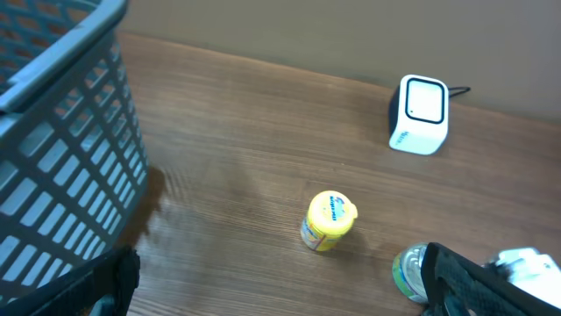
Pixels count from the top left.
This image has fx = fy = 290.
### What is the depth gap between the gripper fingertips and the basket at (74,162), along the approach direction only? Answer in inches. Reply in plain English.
The remaining forward travel before the fingers are even with the basket at (74,162) is 5.8 in.

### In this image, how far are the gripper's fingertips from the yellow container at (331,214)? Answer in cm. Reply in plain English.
Distance from the claw tips to the yellow container at (331,214) is estimated at 25.9 cm.

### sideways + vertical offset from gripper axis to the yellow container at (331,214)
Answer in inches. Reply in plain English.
The in-plane displacement from the gripper axis to the yellow container at (331,214) amounts to 2.4 in right and 5.5 in down.

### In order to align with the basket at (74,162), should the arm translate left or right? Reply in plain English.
From the hand's current position, the basket at (74,162) is to the left.

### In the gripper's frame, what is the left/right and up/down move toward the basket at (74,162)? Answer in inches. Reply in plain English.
To center the basket at (74,162) on the tool axis, the gripper moves 7.0 in left and 1.5 in down.

